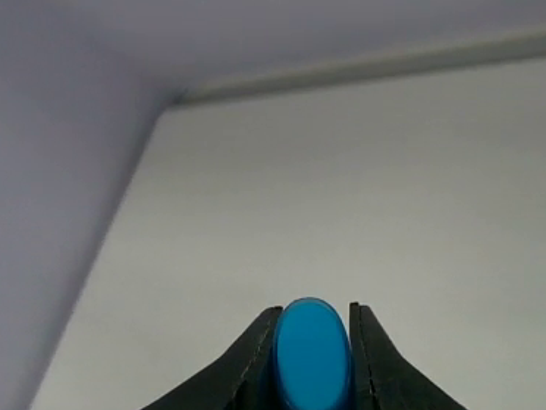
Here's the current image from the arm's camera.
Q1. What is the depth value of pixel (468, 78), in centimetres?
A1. 51.4 centimetres.

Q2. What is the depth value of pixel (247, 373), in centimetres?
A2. 9.8 centimetres.

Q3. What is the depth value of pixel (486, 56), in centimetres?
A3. 51.6 centimetres.

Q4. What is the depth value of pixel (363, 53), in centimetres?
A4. 61.7 centimetres.

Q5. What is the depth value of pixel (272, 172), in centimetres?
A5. 63.7 centimetres.

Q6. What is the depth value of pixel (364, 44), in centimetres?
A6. 60.4 centimetres.

